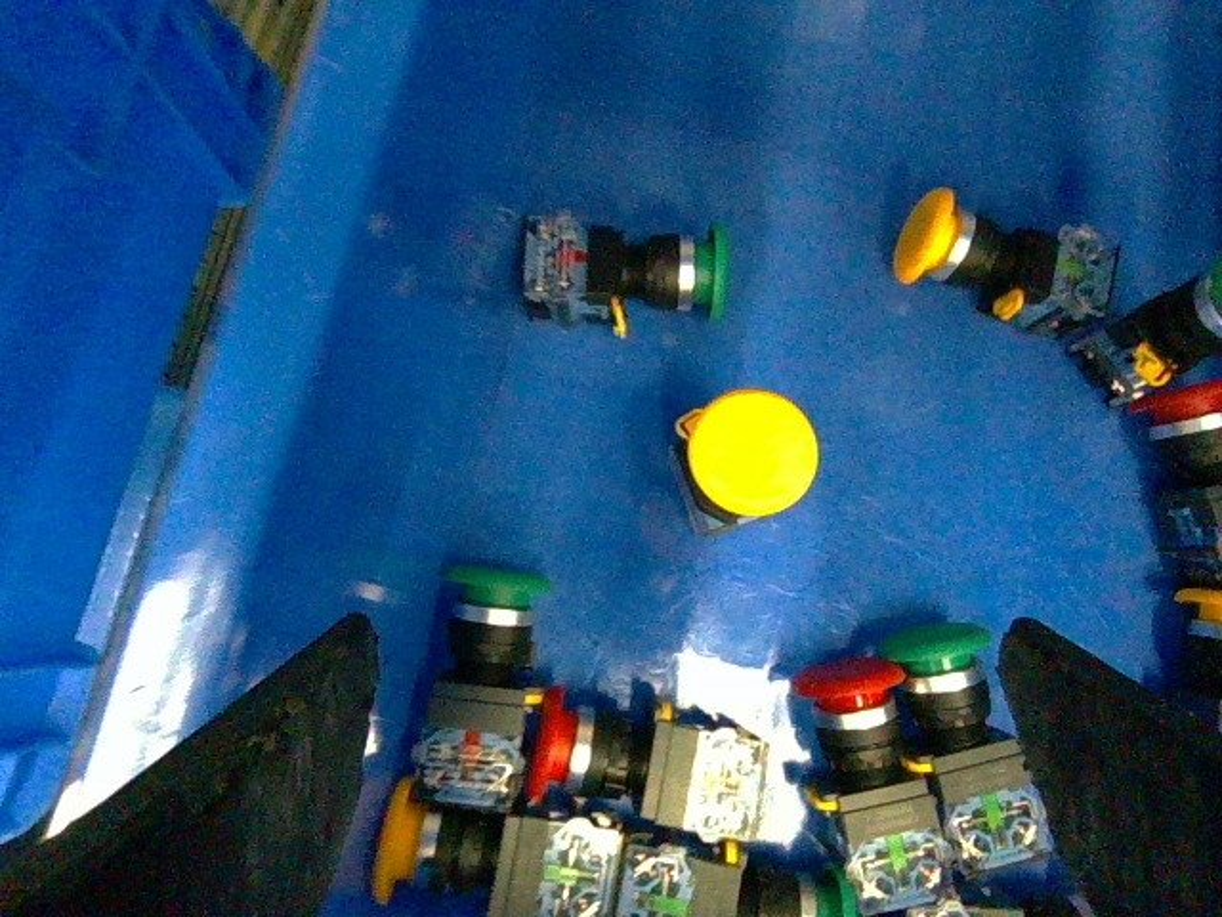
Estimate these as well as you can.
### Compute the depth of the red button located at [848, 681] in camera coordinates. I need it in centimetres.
23.8 centimetres

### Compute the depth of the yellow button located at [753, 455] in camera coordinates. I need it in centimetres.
20.9 centimetres

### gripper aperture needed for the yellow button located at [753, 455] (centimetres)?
3.6 centimetres

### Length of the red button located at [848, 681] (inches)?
1.4 inches

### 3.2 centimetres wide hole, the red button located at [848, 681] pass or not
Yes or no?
yes

